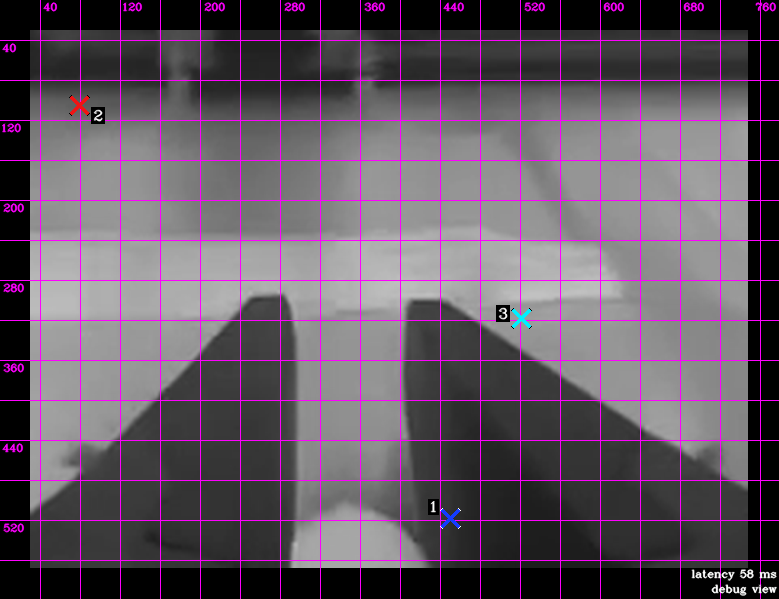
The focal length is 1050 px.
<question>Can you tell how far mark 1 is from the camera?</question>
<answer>Along the camera's viewing axis, mark 1 is 3.6 in out.</answer>
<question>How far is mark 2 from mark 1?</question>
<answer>Measured in 3D, the distance from mark 2 to mark 1 is 19.7 in.</answer>
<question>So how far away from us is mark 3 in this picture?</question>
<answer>Mark 3 sits 13.5 in from the camera.</answer>
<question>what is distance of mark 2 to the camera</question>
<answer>The distance between the lens and mark 2 is 21.5 in.</answer>
